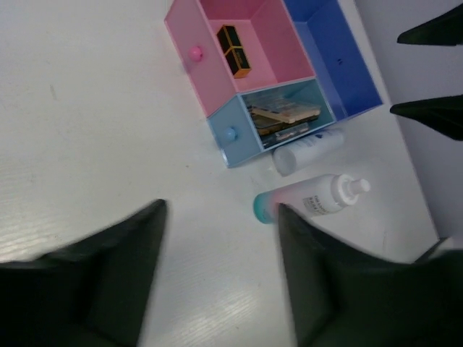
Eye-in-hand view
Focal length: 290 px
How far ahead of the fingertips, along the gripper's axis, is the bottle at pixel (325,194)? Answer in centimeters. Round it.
It's 9 centimeters.
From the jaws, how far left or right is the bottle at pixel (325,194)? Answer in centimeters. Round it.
10 centimeters to the right.
